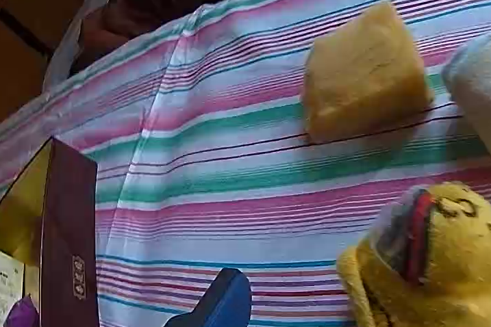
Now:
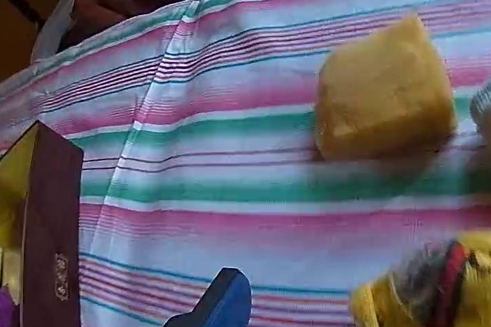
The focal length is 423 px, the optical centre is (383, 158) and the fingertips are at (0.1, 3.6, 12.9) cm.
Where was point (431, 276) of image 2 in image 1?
[402, 226]
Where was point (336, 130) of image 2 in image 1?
[321, 111]
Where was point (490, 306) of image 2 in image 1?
[461, 249]
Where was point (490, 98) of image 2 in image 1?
[458, 66]
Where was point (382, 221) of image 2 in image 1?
[370, 192]
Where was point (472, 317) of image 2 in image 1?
[443, 262]
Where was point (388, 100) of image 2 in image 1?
[365, 79]
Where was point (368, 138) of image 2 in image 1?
[350, 115]
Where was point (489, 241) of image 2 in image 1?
[457, 190]
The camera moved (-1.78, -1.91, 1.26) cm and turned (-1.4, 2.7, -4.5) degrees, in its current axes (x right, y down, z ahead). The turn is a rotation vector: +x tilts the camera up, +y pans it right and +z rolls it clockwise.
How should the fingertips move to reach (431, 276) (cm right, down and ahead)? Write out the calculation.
Match in image 1: (402, 226)
Lens distortion: small
Corrected for the turn = (402, 226) rotated by (1.4, -2.7, 4.5) degrees = (377, 216)
Disparity in y = 216 − 276 = -60 px
Pixels from centre = 216 − 158 = 58 px
Depth = (focal length × move down − pixels from centre × move ahead) / disparity = (423 × (-1.91) − 58 × 1.26) / (-60) = (-807.93 − 73.08) / (-60) = -881.01 / (-60) = 14.7 cm
Right of the camera = (x − centre x) × depth / focal length = (431 − 383) × 14.7 / 423 = 1.7 cm
Down from the camera = (y − centre y) × depth / focal length = (276 − 158) × 14.7 / 423 = 4.1 cm
From the fingertips = (right, down, depth) − fingertips = (1.7, 4.1, 14.7) − (0.1, 3.6, 12.9) = (1.6, 0.5, 1.8) cm
Between the fingers? no
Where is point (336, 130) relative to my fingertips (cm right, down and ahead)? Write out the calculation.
Match in image 1: (321, 111)
Lens distortion: small
Corrected for the turn = (321, 111) rotated by (1.4, -2.7, 4.5) degrees = (305, 95)
Disparity in y = 95 − 130 = -35 px
Pixels from centre = 95 − 158 = -63 px
Depth = (focal length × move down − pixels from centre × move ahead) / disparity = (423 × (-1.91) − (-63) × 1.26) / (-35) = (-807.93 − (-79.38)) / (-35) = -728.55 / (-35) = 20.8 cm
Right of the camera = (x − centre x) × depth / focal length = (336 − 383) × 20.8 / 423 = -2.3 cm
Down from the camera = (y − centre y) × depth / focal length = (130 − 158) × 20.8 / 423 = -1.4 cm
From the fingertips = (right, down, depth) − fingertips = (-2.3, -1.4, 20.8) − (0.1, 3.6, 12.9) = (-2.4, -5.0, 7.9) cm
Between the fingers? no
